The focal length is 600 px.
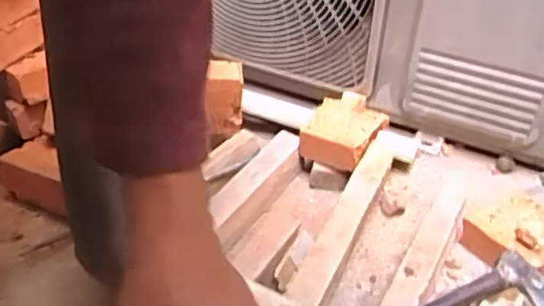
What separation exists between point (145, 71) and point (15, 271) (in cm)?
49.9

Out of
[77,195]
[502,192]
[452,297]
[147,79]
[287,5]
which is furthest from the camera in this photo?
[287,5]

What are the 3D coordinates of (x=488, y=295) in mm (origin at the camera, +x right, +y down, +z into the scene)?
(238, 157, 688)

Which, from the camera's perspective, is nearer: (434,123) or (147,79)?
(147,79)

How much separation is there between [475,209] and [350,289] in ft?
0.677

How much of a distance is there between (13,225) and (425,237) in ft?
1.660

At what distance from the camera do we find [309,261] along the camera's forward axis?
735 millimetres

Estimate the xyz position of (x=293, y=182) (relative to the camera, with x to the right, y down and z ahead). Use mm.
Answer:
(30, 44, 896)

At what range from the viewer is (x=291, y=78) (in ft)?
3.360

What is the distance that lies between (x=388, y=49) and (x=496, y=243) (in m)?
0.317

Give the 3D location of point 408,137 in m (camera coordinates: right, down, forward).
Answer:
(0.211, -0.025, 0.962)

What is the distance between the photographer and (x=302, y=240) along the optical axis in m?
0.771

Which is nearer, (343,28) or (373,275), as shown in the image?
(373,275)

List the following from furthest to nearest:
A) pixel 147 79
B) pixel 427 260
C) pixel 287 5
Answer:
pixel 287 5, pixel 427 260, pixel 147 79

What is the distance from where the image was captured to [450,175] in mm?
919

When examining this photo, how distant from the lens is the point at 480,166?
949mm

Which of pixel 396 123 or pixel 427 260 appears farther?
pixel 396 123

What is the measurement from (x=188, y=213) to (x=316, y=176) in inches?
24.36

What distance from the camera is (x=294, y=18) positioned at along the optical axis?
960 mm

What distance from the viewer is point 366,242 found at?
2.705 feet

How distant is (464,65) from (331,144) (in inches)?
8.72

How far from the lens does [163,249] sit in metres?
0.275

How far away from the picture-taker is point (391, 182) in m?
0.924
